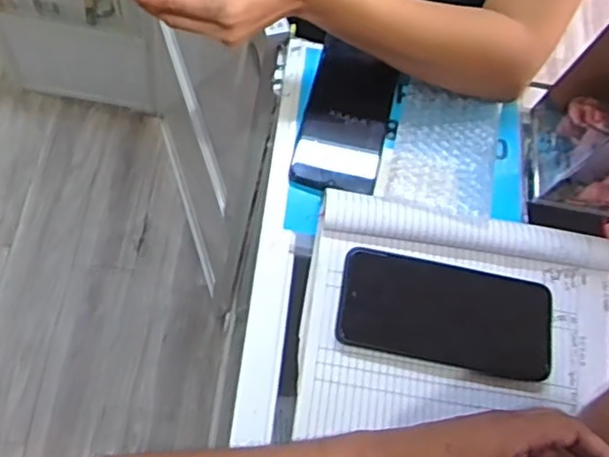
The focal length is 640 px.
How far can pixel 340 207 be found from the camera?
1.690 feet

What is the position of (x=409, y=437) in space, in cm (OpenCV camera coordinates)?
(6.3, 12.6, 38.7)

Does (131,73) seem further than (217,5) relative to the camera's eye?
Yes

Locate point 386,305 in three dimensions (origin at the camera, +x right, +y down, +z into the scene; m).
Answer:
(0.064, 0.060, 0.496)

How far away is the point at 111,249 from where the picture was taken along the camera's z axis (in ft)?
5.118

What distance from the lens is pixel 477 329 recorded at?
0.502 meters

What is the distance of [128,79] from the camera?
1589 millimetres

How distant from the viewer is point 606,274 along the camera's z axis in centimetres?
53.0

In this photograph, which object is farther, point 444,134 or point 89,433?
point 89,433

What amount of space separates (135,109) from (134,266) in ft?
1.405

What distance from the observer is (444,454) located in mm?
381

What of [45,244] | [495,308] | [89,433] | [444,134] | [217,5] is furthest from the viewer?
[45,244]

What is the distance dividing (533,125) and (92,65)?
1249 millimetres

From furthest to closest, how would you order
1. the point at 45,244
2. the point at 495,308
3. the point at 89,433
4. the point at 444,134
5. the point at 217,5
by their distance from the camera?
the point at 45,244, the point at 89,433, the point at 444,134, the point at 495,308, the point at 217,5

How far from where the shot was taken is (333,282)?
0.505 meters

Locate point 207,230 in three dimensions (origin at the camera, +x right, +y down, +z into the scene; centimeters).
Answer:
(-23.3, 0.5, 151.7)

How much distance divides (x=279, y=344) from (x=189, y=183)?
109.8 centimetres

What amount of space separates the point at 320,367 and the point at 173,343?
110.0 centimetres

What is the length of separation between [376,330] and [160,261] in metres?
1.140

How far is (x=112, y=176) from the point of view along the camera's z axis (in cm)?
161.3

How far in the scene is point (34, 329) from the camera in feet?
4.574

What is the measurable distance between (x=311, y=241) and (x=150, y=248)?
111.1cm

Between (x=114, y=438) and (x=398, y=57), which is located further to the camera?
(x=114, y=438)
